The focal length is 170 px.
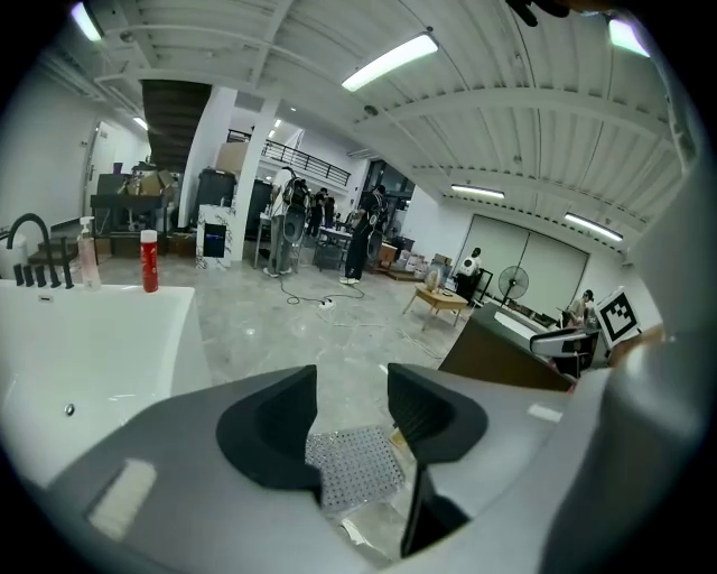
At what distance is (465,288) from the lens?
146.84 inches

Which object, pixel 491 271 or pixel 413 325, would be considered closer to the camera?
pixel 413 325

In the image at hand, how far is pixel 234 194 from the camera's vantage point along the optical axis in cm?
212.2

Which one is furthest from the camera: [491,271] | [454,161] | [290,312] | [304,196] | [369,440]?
[491,271]

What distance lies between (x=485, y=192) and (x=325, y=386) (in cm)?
418.6

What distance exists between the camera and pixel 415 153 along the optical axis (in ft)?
9.758

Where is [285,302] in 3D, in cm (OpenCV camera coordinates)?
(-73.7, 19.3, 172.0)

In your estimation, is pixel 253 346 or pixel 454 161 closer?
pixel 253 346

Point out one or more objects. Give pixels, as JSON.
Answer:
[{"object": "mat", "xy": [353, 465]}]

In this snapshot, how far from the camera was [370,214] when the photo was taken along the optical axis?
228.5cm

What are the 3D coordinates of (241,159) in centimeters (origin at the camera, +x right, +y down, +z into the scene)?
(-232.7, -257.0, 262.4)

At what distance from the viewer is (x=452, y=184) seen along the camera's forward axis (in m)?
3.223

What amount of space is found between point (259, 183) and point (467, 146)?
349.3cm

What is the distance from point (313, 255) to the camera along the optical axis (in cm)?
334.4

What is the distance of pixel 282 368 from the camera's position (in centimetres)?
96.7

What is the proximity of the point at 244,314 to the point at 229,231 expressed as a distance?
3.927 feet

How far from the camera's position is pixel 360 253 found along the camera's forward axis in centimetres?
258.5

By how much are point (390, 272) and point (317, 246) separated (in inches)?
81.35
